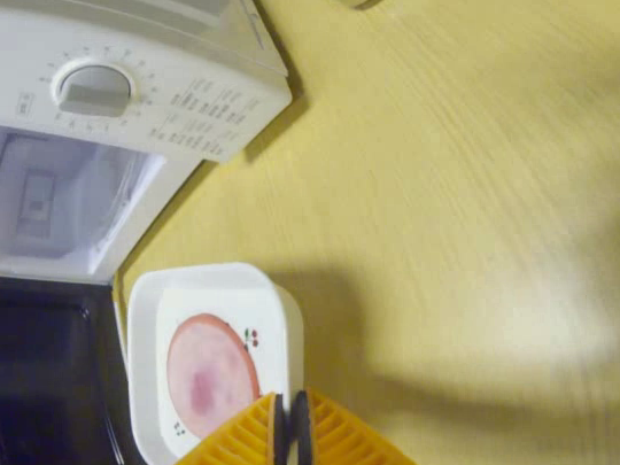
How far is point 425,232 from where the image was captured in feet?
0.551

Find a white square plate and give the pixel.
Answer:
(149,358)

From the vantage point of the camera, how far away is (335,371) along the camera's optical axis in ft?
0.623

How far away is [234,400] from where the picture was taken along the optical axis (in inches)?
6.56

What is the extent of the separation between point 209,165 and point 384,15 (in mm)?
210

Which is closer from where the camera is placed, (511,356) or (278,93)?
(511,356)

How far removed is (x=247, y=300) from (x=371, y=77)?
16.2 centimetres

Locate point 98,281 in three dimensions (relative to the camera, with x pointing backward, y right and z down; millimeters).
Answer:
(-460, -301, 77)

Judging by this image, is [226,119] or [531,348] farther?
[226,119]

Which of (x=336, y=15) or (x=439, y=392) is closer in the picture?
(x=439, y=392)

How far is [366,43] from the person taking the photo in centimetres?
20.9

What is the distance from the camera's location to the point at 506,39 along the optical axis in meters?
0.143

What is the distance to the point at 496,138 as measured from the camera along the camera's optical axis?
0.147 metres

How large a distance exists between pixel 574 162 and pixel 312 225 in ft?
0.491

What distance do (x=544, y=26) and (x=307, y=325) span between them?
230mm

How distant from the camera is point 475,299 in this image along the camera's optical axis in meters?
0.145

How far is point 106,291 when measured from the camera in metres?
0.455

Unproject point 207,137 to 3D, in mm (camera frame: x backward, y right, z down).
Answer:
(-230, -66, -72)
